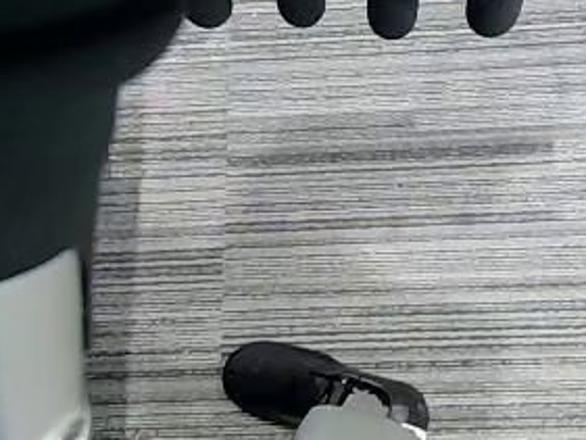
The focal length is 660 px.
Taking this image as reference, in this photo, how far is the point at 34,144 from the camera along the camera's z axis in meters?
0.070

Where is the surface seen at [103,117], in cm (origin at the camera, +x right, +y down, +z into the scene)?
(-2.2, -1.2, 7.8)

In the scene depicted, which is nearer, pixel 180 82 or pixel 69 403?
pixel 69 403

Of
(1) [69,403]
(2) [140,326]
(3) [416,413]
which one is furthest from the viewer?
(2) [140,326]

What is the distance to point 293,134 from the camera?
666 millimetres

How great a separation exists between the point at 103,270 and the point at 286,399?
22.4cm

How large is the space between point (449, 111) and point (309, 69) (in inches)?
6.01

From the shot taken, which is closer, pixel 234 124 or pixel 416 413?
pixel 416 413

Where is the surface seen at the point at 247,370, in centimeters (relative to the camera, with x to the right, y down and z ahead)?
(-4.0, 13.5, 61.0)

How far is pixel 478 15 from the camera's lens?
0.182 metres

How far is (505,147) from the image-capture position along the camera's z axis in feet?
2.118

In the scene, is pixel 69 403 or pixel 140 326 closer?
pixel 69 403

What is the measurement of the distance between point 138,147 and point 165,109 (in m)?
0.048

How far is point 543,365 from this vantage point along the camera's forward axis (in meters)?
0.601

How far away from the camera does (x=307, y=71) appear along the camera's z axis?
0.683 metres

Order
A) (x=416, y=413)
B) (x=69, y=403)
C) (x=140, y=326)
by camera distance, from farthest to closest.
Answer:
(x=140, y=326) > (x=416, y=413) > (x=69, y=403)

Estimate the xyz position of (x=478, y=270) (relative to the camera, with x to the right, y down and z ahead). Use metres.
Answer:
(0.179, 0.048, 0.625)

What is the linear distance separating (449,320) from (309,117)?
0.803 ft

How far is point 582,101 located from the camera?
2.118 feet

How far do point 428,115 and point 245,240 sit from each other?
226 mm

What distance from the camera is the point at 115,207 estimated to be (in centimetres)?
68.1

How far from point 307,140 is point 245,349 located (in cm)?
21.2

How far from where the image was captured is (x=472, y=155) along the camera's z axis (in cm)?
64.8
